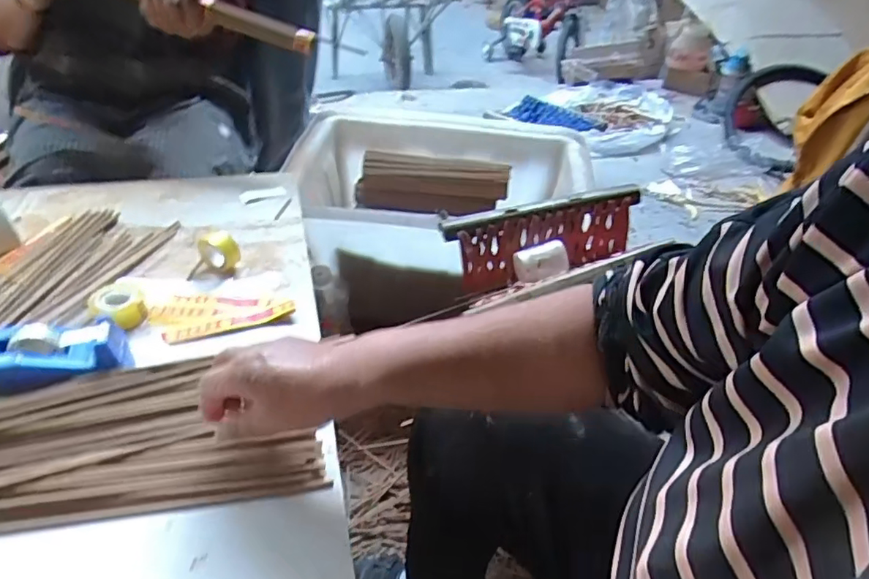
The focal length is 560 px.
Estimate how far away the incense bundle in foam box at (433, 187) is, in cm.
123.8
